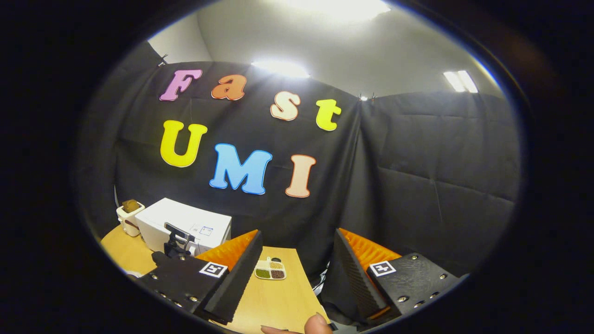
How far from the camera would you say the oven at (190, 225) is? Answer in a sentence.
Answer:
The oven at (190, 225) appears at a camera distance of 45.9 cm.
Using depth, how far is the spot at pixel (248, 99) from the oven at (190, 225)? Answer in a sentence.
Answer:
As the crow flies, the spot at pixel (248, 99) to the oven at (190, 225) is 85.6 cm.
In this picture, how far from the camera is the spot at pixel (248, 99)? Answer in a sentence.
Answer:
Along the camera's viewing axis, the spot at pixel (248, 99) is 80.8 cm out.
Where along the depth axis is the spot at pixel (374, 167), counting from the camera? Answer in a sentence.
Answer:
From the lens, the spot at pixel (374, 167) is about 85.7 cm away.
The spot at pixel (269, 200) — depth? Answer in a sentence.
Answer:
The range from the camera to the spot at pixel (269, 200) is 85.5 cm.
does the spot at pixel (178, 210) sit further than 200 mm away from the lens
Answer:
Yes
